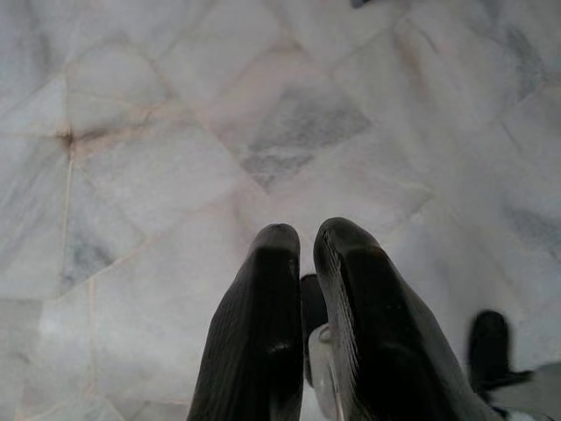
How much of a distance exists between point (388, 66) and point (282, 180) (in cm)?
31.9

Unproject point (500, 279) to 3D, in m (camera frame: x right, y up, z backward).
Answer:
(0.402, -0.128, -0.646)

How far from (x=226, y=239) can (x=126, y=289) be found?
0.206 metres

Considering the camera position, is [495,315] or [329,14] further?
[329,14]

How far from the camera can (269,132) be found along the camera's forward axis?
0.696 meters

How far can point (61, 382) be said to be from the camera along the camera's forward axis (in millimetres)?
639

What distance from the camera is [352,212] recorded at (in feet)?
2.197

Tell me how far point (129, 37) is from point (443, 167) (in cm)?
69.4

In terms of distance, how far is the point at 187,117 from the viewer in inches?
27.83

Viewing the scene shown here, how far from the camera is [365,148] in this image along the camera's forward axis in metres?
0.687

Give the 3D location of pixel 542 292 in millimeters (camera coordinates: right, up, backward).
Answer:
(475, -152, -644)

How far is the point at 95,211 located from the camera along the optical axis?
0.684 m

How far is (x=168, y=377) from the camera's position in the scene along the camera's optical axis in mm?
640

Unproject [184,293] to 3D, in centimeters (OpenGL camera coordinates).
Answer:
(-17.8, -15.6, -66.1)

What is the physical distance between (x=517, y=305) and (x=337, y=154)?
1.399ft

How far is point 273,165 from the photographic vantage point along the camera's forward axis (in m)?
0.688

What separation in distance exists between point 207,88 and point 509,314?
28.00 inches

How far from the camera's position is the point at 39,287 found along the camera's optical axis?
664mm

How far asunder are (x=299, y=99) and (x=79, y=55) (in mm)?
471
